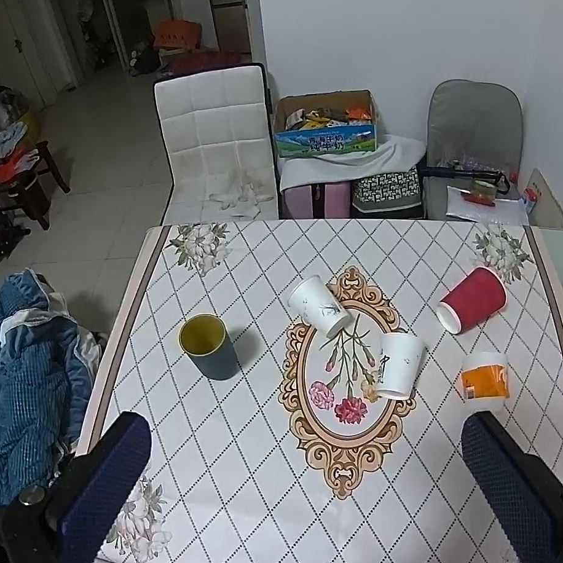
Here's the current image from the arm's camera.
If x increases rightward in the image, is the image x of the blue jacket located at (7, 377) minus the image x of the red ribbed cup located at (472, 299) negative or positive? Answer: Negative
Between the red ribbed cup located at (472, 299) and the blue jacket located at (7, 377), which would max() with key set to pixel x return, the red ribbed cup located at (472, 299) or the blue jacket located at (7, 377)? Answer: The red ribbed cup
